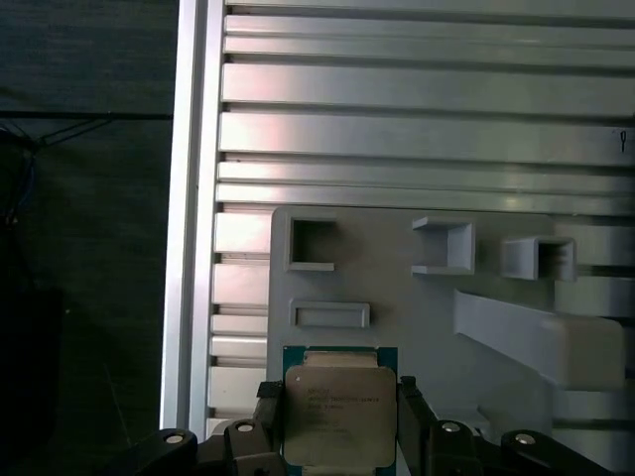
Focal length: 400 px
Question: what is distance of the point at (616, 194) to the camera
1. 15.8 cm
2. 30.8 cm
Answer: 2

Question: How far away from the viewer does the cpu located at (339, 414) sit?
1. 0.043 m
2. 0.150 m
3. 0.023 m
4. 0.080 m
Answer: 2

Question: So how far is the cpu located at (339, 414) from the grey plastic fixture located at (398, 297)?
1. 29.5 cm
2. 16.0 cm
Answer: 2

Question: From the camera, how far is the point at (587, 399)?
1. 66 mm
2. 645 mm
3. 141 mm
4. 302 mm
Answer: 4

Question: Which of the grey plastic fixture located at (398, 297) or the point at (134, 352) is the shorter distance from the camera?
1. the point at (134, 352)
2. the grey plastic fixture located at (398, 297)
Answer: 2

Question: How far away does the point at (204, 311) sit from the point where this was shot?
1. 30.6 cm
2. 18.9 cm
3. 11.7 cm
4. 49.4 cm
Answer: 1

